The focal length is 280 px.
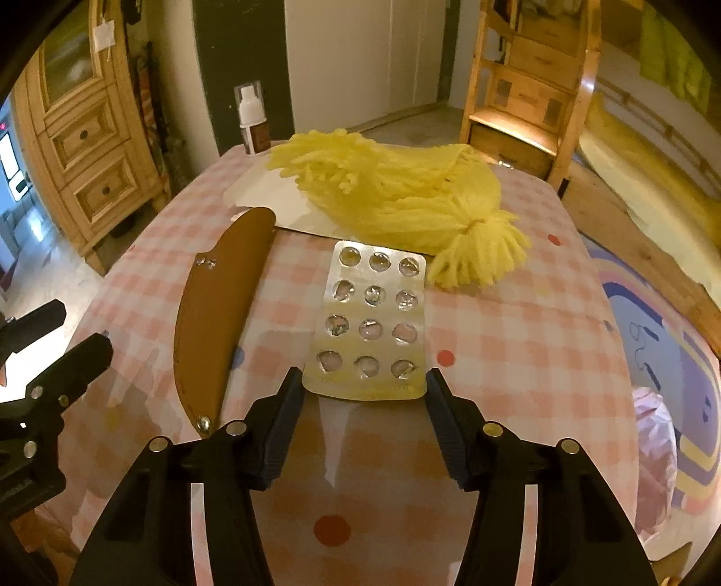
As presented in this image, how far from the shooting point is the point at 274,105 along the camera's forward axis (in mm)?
855

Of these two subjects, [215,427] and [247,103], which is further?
[247,103]

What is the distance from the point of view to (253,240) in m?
0.16

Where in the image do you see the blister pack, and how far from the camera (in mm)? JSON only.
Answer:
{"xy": [372, 316], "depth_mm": 147}

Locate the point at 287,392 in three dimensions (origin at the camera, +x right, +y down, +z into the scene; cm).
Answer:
(-2.8, 3.2, 9.8)

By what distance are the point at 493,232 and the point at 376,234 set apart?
0.227ft

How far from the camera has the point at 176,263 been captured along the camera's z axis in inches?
6.95

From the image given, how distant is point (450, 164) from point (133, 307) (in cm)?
24.9

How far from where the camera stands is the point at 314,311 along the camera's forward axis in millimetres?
152

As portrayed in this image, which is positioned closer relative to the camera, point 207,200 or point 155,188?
point 207,200

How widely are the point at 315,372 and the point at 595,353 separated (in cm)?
17.6

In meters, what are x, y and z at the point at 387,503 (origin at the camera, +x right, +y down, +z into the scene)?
(0.010, 0.082, 0.095)

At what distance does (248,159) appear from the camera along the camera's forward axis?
0.919 feet

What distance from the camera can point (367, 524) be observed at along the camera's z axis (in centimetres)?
8.9

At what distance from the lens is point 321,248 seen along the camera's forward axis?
0.597 ft

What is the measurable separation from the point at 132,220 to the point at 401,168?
1431mm

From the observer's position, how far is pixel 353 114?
1.25 meters
